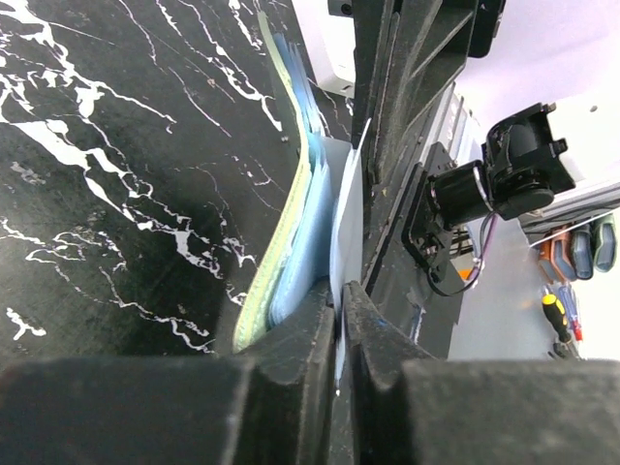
Query: How much farther forward along the approach axis is the pale card at pixel (347, 218) than the fingertips (inches)? Return JSON.
Result: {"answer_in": 0.3}
Query: How far is the pale card at pixel (347, 218) displaced sideways from the gripper fingers (inches)? Return JSON. Count right as positive.
Result: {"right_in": 0.1}
Query: Measure how far the light-blue layers at pixel (302, 242) is from the gripper's fingertips. In inches, please. Return JSON.
Result: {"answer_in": 1.5}
